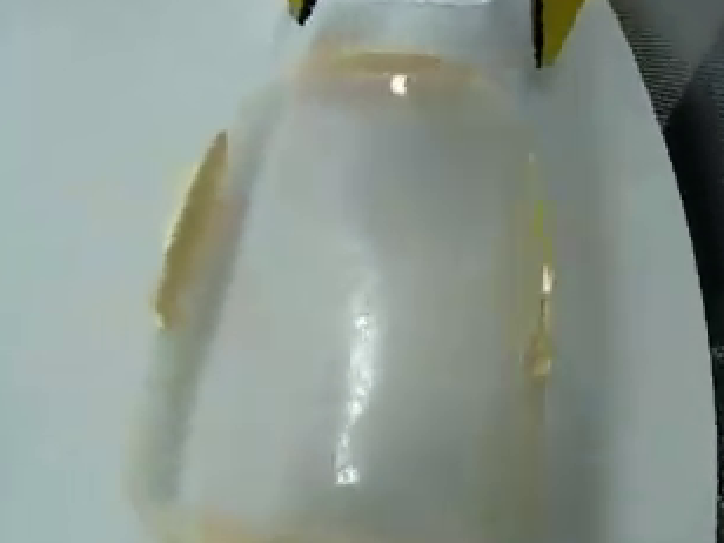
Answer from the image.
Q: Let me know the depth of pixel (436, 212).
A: About 0.163 m
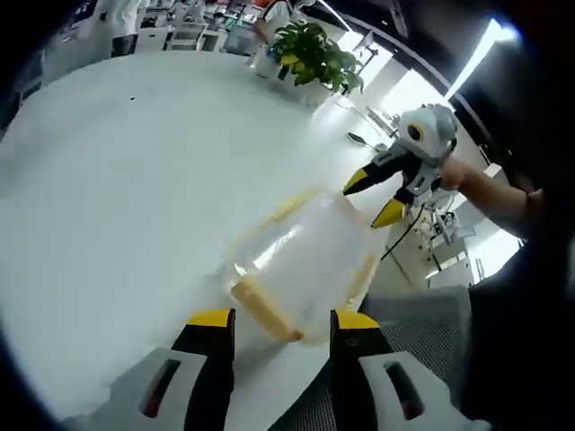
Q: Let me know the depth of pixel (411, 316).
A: About 0.209 m
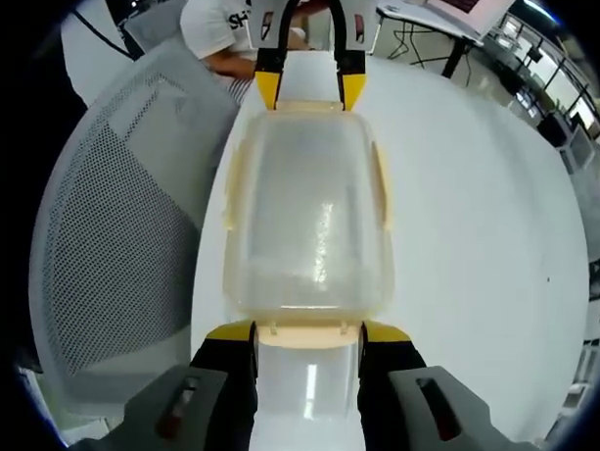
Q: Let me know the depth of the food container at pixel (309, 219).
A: About 0.184 m
